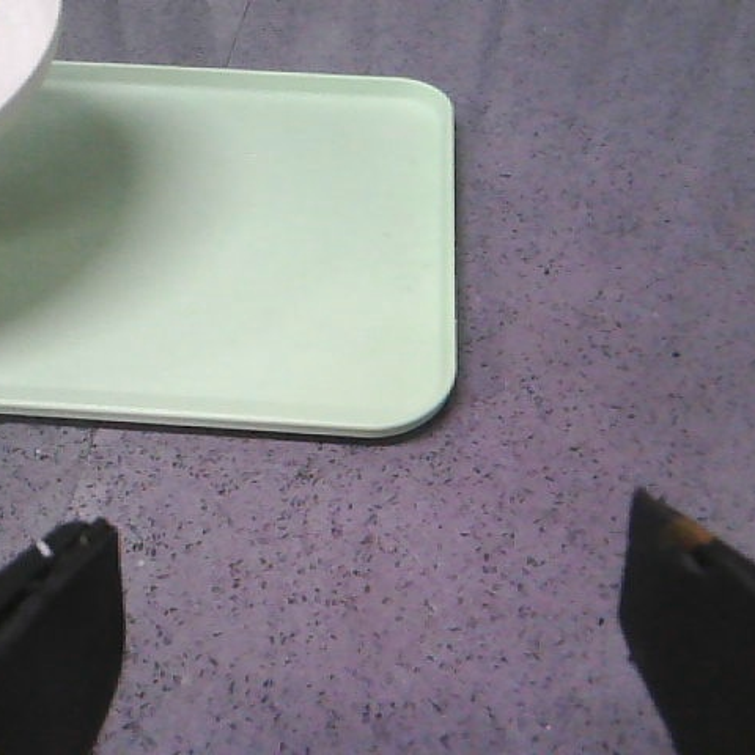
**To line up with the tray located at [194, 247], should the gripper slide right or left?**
left

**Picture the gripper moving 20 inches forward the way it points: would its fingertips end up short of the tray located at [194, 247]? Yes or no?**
no

